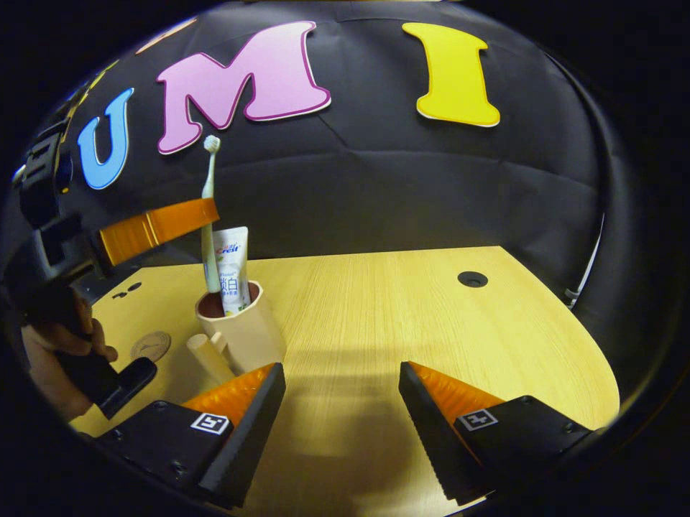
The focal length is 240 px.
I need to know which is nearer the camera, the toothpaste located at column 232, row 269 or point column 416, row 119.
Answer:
the toothpaste located at column 232, row 269
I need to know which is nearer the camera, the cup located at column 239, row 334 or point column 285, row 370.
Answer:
the cup located at column 239, row 334
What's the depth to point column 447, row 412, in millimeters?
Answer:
74 mm
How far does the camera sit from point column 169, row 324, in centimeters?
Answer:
31.5 cm
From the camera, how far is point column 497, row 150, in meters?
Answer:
0.322 m
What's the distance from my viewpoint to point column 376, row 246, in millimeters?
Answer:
485 mm
